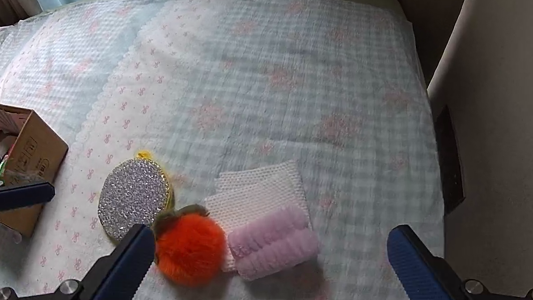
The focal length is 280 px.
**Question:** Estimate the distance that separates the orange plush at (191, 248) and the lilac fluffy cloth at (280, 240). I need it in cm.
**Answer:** 7.8 centimetres.

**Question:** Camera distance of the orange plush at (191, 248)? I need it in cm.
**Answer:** 22.2 centimetres.

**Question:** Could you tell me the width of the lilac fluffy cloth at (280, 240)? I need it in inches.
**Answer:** 1.9 inches.

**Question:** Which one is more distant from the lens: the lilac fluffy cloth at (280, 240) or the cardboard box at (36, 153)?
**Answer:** The cardboard box.

